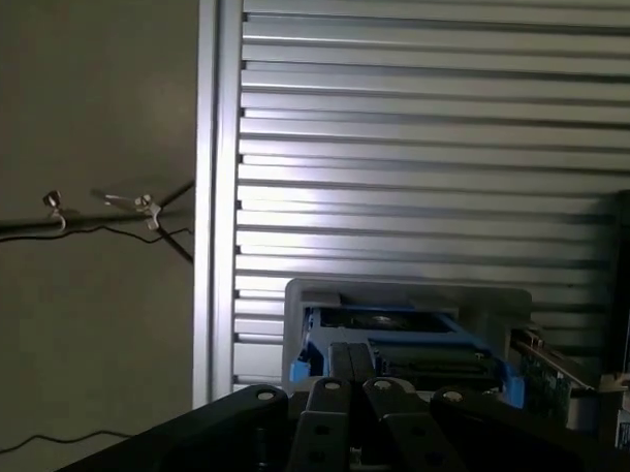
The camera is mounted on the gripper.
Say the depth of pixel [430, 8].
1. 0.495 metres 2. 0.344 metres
2
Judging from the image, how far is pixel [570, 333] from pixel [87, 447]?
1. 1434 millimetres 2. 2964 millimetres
1
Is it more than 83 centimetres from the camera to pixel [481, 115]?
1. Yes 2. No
2
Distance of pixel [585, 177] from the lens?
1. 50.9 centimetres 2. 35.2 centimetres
2
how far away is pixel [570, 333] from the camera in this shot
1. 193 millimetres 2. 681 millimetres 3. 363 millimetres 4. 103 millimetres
3
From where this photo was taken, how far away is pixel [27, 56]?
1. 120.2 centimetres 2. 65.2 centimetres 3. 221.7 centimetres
1
